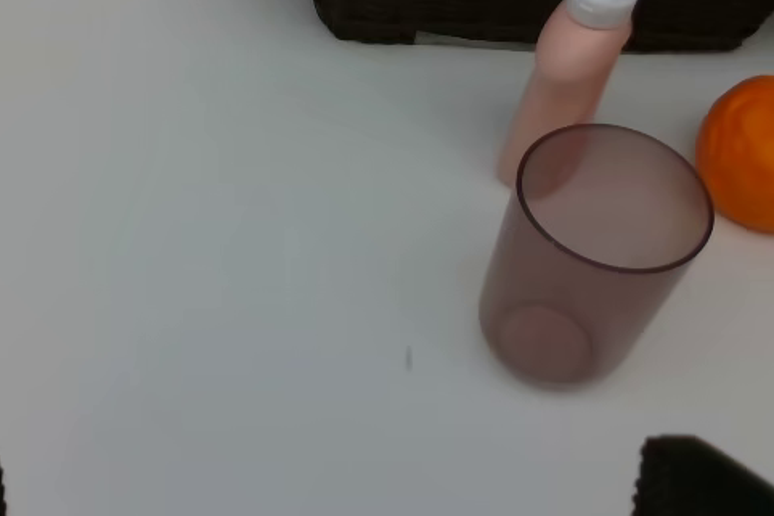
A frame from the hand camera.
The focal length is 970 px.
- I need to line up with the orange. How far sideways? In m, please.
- The horizontal offset in the image from the tool tip to the orange is 0.199 m right.
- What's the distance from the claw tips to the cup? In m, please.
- The cup lies roughly 0.284 m from the fingertips.
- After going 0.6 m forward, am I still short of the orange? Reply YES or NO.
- NO
